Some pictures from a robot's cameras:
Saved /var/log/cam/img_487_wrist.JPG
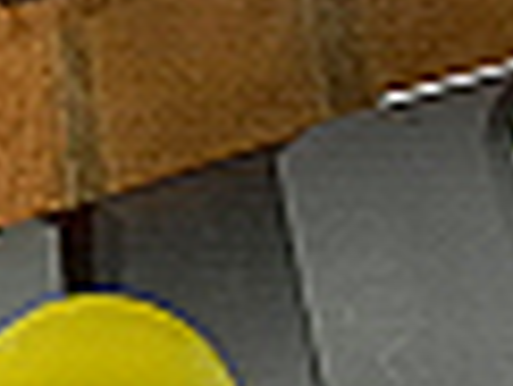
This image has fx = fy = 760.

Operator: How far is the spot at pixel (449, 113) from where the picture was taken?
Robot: ~474 millimeters.
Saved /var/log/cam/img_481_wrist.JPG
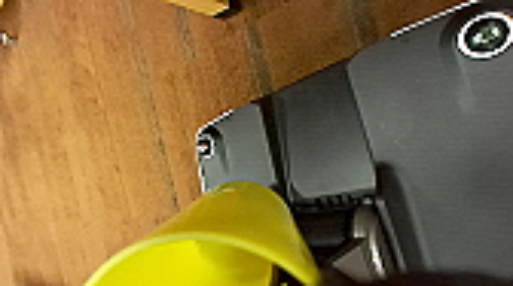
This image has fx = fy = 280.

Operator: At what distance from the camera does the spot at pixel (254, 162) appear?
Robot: ~582 millimeters.
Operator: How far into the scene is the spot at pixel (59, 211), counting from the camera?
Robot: ~2120 millimeters.
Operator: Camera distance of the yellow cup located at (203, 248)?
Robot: ~157 millimeters.
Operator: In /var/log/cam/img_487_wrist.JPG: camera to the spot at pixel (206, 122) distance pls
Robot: ~840 millimeters.
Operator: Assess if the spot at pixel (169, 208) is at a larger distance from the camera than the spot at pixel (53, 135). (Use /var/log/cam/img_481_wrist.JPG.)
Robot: No.
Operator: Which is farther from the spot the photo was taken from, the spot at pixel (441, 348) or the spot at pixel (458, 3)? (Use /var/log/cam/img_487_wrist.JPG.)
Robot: The spot at pixel (458, 3).
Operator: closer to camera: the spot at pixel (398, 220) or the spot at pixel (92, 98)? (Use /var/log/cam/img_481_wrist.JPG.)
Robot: The spot at pixel (398, 220).
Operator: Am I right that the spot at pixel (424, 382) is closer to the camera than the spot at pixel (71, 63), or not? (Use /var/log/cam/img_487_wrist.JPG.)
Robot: Yes.
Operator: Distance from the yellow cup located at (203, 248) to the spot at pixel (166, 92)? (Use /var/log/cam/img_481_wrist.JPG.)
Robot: ~1098 millimeters.
